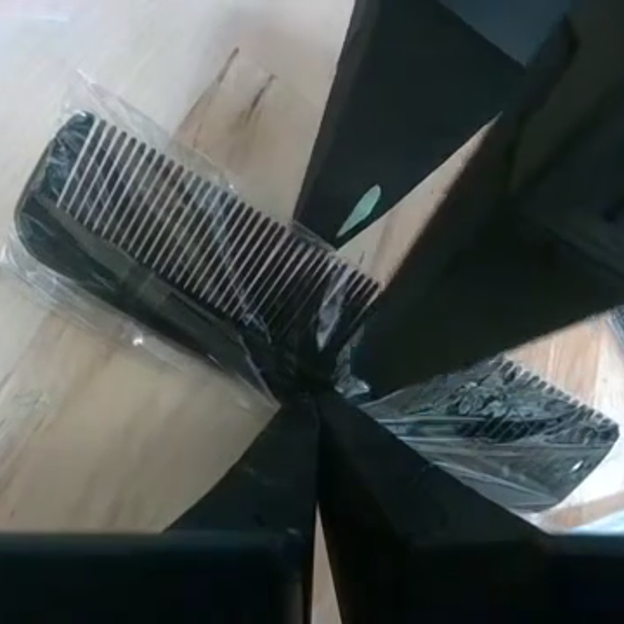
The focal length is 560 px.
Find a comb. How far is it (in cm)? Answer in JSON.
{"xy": [134, 226], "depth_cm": 9.6}
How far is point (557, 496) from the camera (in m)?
0.125
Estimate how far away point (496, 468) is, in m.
0.120
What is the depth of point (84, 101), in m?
0.109
